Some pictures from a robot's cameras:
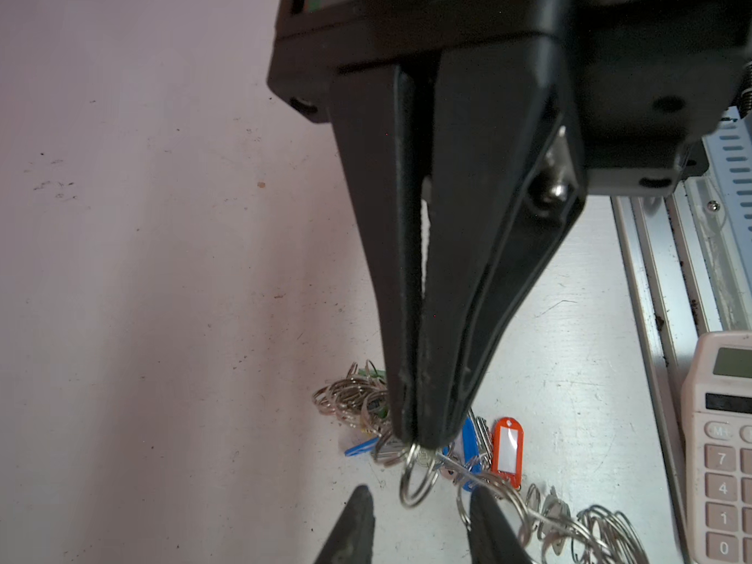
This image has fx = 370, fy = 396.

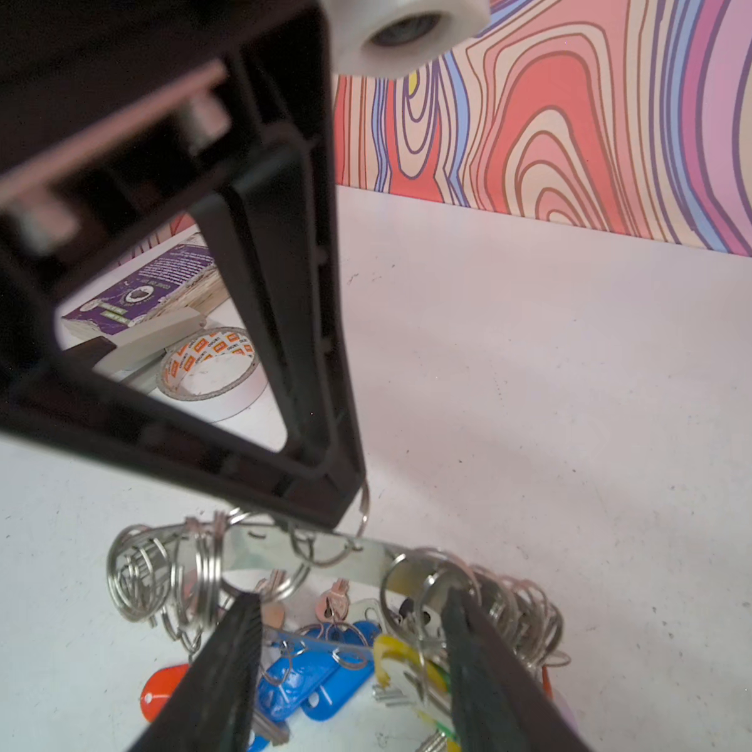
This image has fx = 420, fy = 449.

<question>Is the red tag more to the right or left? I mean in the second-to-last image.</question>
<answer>Right</answer>
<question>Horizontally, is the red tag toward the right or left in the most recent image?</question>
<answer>Left</answer>
